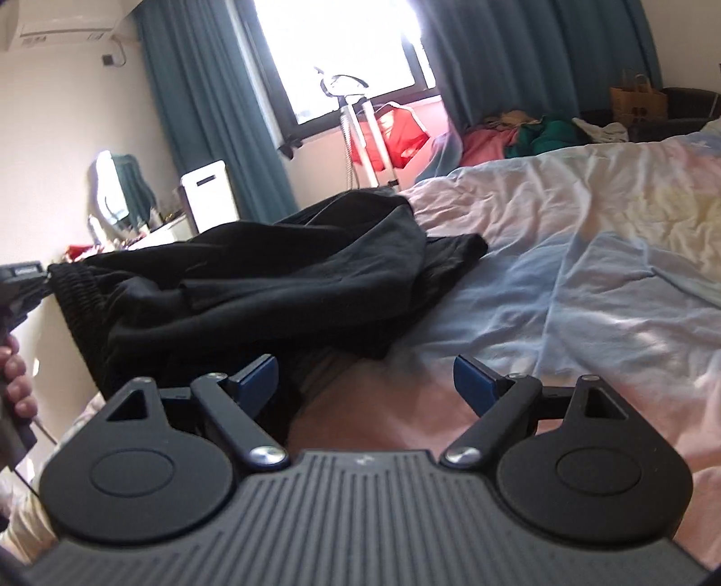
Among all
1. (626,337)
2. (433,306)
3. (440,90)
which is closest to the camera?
(626,337)

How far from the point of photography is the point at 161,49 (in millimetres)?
1572

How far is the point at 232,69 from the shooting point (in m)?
1.609

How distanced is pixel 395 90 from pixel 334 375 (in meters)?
1.831

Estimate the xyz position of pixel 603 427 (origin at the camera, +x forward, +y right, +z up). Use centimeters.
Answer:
(5.6, 5.2, -3.3)

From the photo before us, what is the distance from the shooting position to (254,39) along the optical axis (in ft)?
5.427

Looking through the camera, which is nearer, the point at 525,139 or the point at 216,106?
the point at 525,139

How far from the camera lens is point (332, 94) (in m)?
1.089

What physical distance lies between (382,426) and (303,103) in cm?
204.9

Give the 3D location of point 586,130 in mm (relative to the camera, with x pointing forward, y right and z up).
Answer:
(1080, 909, 621)

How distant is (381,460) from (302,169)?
2.021 meters

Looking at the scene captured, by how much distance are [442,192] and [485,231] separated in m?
0.214

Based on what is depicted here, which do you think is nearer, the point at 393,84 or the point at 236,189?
the point at 393,84

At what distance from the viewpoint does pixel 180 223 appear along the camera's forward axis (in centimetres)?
152.0

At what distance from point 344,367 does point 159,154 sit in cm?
223.3

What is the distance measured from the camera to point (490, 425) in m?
0.067

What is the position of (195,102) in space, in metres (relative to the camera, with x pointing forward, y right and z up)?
(1.740, -1.104, 1.144)

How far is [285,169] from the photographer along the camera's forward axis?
1.877 m

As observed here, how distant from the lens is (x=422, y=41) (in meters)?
1.280

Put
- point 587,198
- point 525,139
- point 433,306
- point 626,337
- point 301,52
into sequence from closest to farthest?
point 626,337 → point 433,306 → point 587,198 → point 525,139 → point 301,52

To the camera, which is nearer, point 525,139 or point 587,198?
point 587,198

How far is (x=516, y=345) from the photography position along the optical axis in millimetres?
276

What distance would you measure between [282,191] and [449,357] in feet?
5.990
